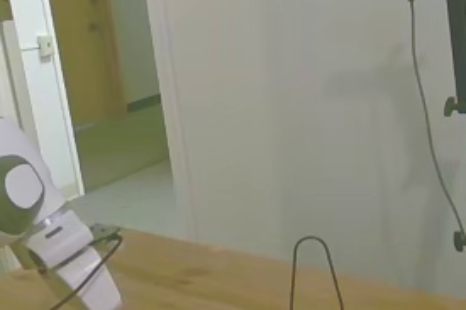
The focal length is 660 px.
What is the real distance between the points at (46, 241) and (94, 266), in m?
0.063
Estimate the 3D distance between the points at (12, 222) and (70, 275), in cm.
9.5
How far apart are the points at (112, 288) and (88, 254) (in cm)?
4.7
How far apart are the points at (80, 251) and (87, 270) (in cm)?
2.6
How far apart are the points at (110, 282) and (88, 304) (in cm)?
3.4
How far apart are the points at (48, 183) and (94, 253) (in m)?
0.106
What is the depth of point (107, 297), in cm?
74.1
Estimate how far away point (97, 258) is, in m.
0.744
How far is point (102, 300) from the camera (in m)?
0.738
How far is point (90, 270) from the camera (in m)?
0.738
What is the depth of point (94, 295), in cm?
73.5
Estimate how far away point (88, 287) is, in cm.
73.4
